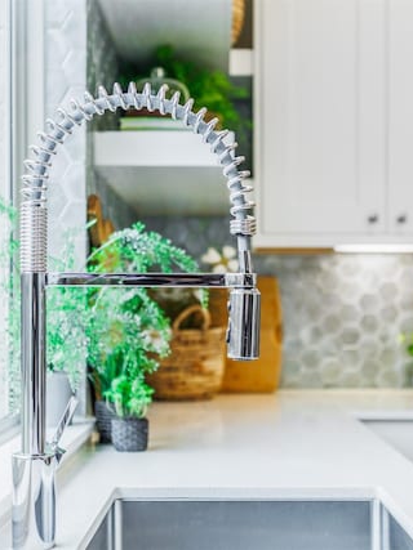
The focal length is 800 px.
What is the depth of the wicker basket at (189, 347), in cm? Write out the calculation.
Opposite edges: (189, 306), (188, 400)
Actual size ≈ 29.9 cm
Size in pixels = √((189 − 188)² + (400 − 306)²) = 94 px
Distance from the camera = focal length × actual size ÷ size in pixels = 800 × 29.9 ÷ 94 = 254.5 cm
